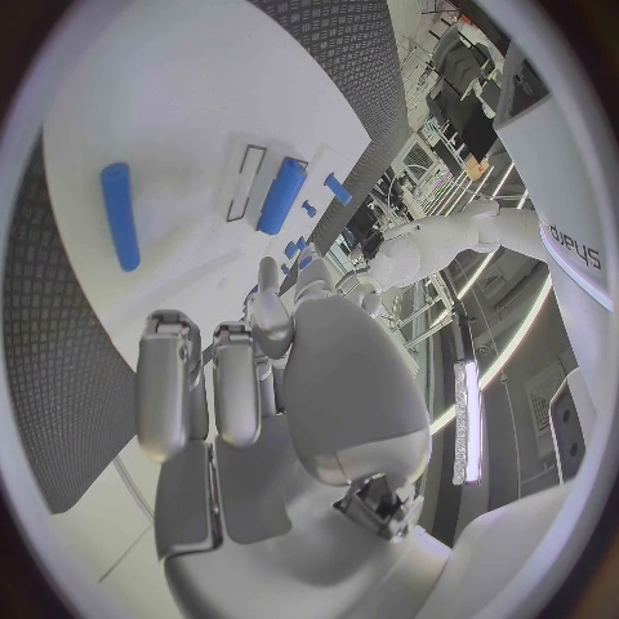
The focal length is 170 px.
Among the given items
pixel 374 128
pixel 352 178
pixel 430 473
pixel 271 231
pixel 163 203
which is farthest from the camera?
pixel 430 473

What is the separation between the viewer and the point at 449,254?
329mm

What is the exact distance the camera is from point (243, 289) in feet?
0.915

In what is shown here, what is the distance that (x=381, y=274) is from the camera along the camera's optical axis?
357mm

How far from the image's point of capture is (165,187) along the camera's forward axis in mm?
74

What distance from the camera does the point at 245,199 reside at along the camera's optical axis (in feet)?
0.419

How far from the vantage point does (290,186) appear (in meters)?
0.133

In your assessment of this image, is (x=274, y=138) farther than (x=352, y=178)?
No

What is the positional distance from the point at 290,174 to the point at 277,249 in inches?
6.28

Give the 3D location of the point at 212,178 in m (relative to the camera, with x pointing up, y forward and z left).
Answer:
(0.071, 0.098, 0.063)

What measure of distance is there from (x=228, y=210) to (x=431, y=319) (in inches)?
104.57

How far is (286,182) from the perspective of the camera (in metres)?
0.130

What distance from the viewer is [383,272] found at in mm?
356

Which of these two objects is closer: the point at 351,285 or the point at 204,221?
the point at 204,221

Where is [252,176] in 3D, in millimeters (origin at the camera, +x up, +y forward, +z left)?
(80, 114, 39)

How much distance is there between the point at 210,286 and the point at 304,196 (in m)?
0.156

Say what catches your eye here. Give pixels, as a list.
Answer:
- blue cylinder (117, 214)

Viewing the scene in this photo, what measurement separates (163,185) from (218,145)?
39mm
